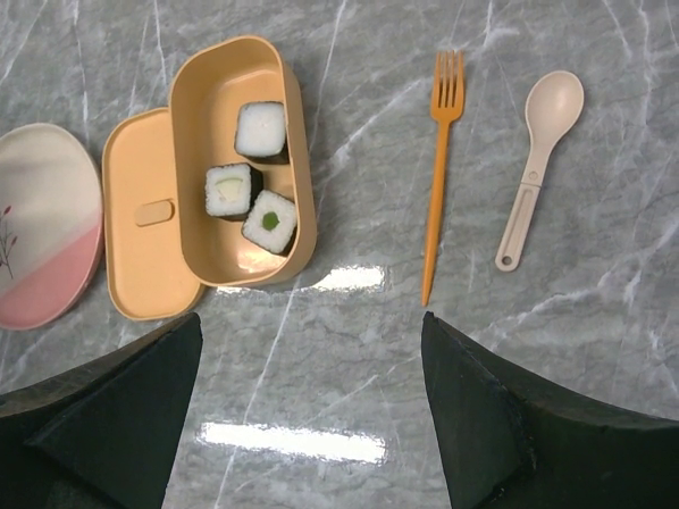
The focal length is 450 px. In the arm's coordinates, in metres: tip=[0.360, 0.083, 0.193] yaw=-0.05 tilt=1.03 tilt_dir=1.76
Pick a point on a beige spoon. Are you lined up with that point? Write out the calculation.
Beige spoon: pixel (554, 105)
Going straight down, the gripper lands at: (412, 323)
Offset right in the image: about 0.097 m
Offset up in the image: about 0.141 m
Image right, in the arm's axes = (cos(yaw), sin(yaw)) = (cos(-0.05), sin(-0.05)) = (0.999, -0.050)
Image up, in the arm's axes = (-sin(yaw), cos(yaw)) = (0.050, 0.999)
Move = offset right * image right + offset up * image up = 0.097 * (0.999, -0.050) + 0.141 * (0.050, 0.999) = (0.104, 0.136) m
Target = tip + move = (0.360, 0.083) + (0.104, 0.136) = (0.464, 0.219) m
Distance to move = sqrt(0.104^2 + 0.136^2) = 0.171 m
Lined up (within 0.02 m)? 0.171 >= 0.02, so no
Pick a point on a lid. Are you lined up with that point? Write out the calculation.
Lid: pixel (152, 284)
Going straight down, the gripper lands at: (412, 323)
Offset right in the image: about -0.225 m
Offset up in the image: about 0.033 m
Image right, in the arm's axes = (cos(yaw), sin(yaw)) = (cos(-0.05), sin(-0.05)) = (0.999, -0.050)
Image up, in the arm's axes = (-sin(yaw), cos(yaw)) = (0.050, 0.999)
Move = offset right * image right + offset up * image up = -0.225 * (0.999, -0.050) + 0.033 * (0.050, 0.999) = (-0.223, 0.044) m
Target = tip + move = (0.360, 0.083) + (-0.223, 0.044) = (0.137, 0.127) m
Distance to move = sqrt((-0.223)^2 + 0.044^2) = 0.227 m
Lined up (within 0.02 m)? 0.227 >= 0.02, so no
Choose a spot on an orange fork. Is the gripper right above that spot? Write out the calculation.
Orange fork: pixel (447, 91)
Going straight down, the gripper lands at: (412, 323)
Offset right in the image: about 0.030 m
Offset up in the image: about 0.167 m
Image right, in the arm's axes = (cos(yaw), sin(yaw)) = (cos(-0.05), sin(-0.05)) = (0.999, -0.050)
Image up, in the arm's axes = (-sin(yaw), cos(yaw)) = (0.050, 0.999)
Move = offset right * image right + offset up * image up = 0.030 * (0.999, -0.050) + 0.167 * (0.050, 0.999) = (0.038, 0.165) m
Target = tip + move = (0.360, 0.083) + (0.038, 0.165) = (0.398, 0.248) m
Distance to move = sqrt(0.038^2 + 0.165^2) = 0.169 m
Lined up (within 0.02 m)? 0.169 >= 0.02, so no
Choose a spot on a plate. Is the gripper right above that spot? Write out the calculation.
Plate: pixel (28, 227)
Going straight down, the gripper lands at: (412, 323)
Offset right in the image: about -0.383 m
Offset up in the image: about 0.094 m
Image right, in the arm's axes = (cos(yaw), sin(yaw)) = (cos(-0.05), sin(-0.05)) = (0.999, -0.050)
Image up, in the arm's axes = (-sin(yaw), cos(yaw)) = (0.050, 0.999)
Move = offset right * image right + offset up * image up = -0.383 * (0.999, -0.050) + 0.094 * (0.050, 0.999) = (-0.378, 0.113) m
Target = tip + move = (0.360, 0.083) + (-0.378, 0.113) = (-0.018, 0.196) m
Distance to move = sqrt((-0.378)^2 + 0.113^2) = 0.395 m
Lined up (within 0.02 m)? 0.395 >= 0.02, so no
